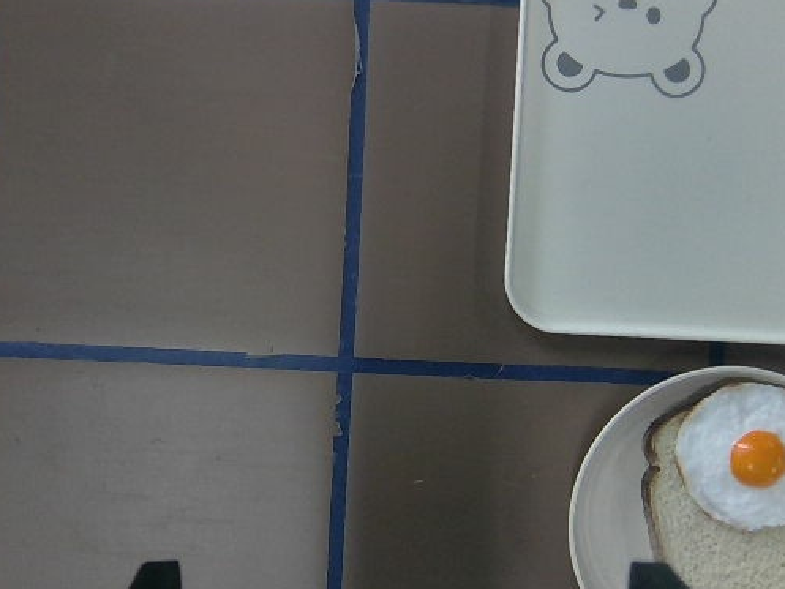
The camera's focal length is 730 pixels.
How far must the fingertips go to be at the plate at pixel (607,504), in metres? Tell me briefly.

The plate at pixel (607,504) is located 0.354 m from the end effector's fingertips.

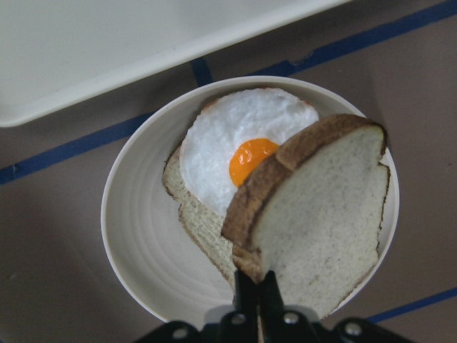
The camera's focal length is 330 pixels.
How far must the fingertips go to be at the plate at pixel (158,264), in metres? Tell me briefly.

The plate at pixel (158,264) is located 0.107 m from the end effector's fingertips.

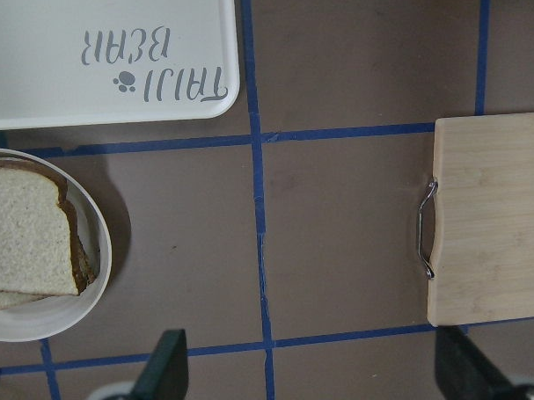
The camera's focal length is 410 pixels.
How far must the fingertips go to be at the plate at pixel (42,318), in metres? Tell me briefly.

The plate at pixel (42,318) is located 0.383 m from the end effector's fingertips.

